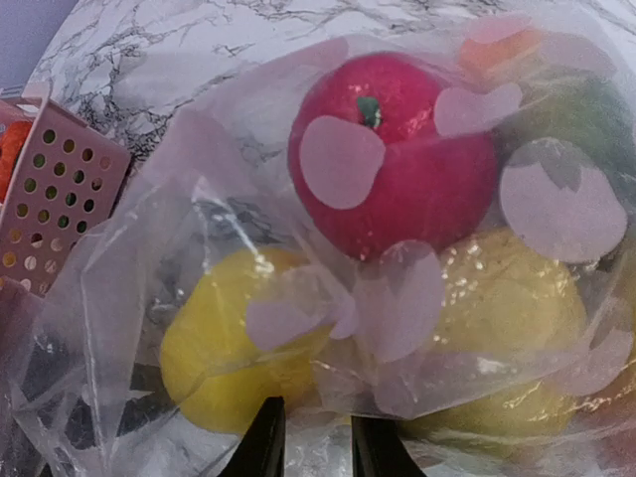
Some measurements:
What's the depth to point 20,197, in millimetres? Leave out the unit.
141
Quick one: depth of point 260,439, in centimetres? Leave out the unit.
6.8
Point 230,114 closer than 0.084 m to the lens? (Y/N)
N
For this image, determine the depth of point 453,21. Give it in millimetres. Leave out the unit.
161
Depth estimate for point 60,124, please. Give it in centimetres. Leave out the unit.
15.4
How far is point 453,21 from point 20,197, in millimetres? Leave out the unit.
265
